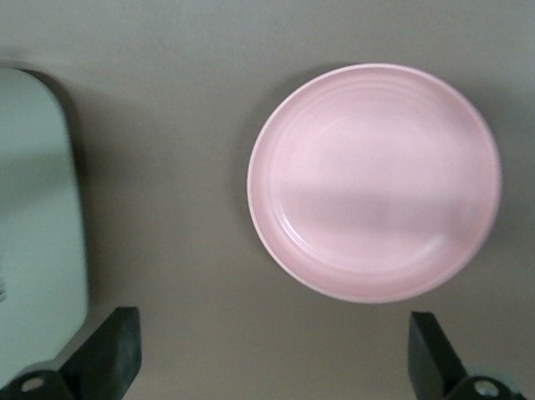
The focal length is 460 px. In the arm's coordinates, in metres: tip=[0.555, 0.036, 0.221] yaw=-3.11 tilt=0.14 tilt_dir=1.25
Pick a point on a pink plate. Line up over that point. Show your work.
Pink plate: pixel (374, 182)
Where the gripper would land: (304, 179)
Gap right in the picture ≈ 0.058 m
Gap up in the picture ≈ -0.004 m
Picture right, in the arm's axes = (cos(yaw), sin(yaw)) = (cos(-3.11), sin(-3.11)) = (-1.000, -0.032)
Picture up, in the arm's axes = (-sin(yaw), cos(yaw)) = (0.032, -1.000)
Move = gap right × picture right + gap up × picture up = 0.058 × (-1.000, -0.032) + (-0.004) × (0.032, -1.000) = (-0.058, 0.002) m
New position = tip + move = (0.555, 0.036) + (-0.058, 0.002) = (0.497, 0.038) m
Length of the move = √((-0.058)² + 0.002²) = 0.058 m
Lined up before the move (within 0.02 m)? 0.058 ≥ 0.02, so no
